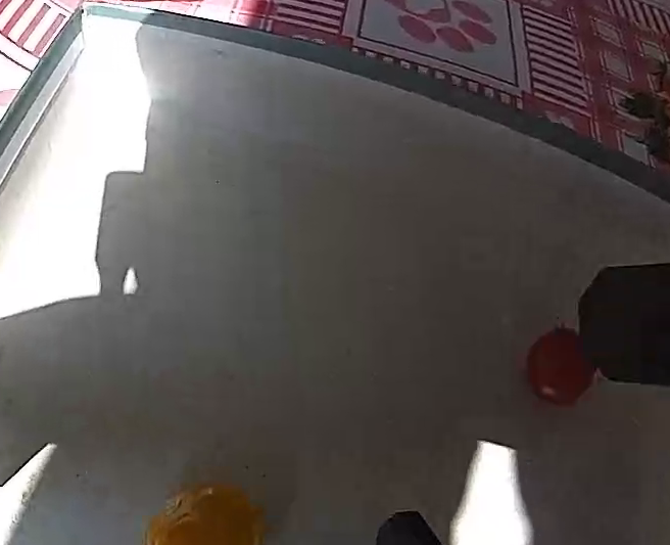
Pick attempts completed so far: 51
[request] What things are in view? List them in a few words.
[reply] Red round object, orange-yellow object, pale surface, patterned cloth, dark gripper fingers
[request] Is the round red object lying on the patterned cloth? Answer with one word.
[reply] No
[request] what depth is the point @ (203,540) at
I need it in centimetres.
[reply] 11.1 cm
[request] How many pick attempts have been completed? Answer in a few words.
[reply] 51 pick attempts
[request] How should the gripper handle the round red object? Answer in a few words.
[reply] Grip it gently
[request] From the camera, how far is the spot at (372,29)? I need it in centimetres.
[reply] 23.2 cm
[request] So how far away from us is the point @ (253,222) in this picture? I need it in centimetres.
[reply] 17.2 cm
